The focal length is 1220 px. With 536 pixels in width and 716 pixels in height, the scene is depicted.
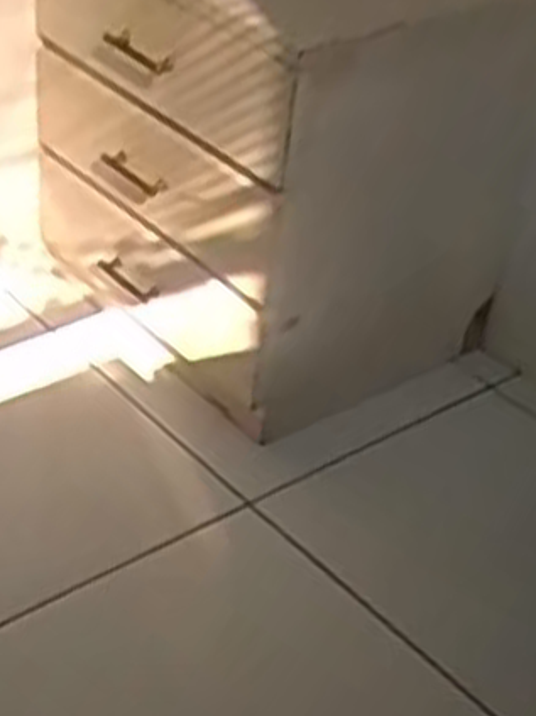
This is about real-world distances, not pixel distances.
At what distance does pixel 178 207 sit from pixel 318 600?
0.488 metres

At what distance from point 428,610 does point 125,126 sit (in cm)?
67.4

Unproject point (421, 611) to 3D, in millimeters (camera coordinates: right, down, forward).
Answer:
(159, 262, 1257)

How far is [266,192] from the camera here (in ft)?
4.353

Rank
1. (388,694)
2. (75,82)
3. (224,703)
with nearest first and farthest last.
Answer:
(388,694)
(224,703)
(75,82)

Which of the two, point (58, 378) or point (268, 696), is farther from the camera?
point (58, 378)

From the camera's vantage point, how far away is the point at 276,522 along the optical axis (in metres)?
1.391

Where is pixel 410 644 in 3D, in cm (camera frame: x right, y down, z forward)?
(14.6, 29.2, 123.9)

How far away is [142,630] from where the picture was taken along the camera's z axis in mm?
1484

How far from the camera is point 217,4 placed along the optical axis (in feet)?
4.286

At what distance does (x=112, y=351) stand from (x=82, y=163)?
9.50 inches

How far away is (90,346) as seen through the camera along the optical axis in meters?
1.639

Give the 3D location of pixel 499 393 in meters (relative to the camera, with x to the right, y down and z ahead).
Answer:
(0.300, 0.049, 1.628)

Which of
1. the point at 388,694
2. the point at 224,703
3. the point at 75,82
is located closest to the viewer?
the point at 388,694

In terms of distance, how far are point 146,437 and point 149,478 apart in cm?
5.2

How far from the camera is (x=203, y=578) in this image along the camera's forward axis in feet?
4.764

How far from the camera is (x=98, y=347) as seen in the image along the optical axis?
1.628 meters

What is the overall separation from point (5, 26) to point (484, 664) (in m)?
0.987

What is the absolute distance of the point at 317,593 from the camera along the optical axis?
1.329 metres

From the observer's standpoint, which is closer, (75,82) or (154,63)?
(154,63)

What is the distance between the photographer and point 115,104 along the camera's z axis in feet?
4.929

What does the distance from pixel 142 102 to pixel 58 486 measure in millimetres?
513
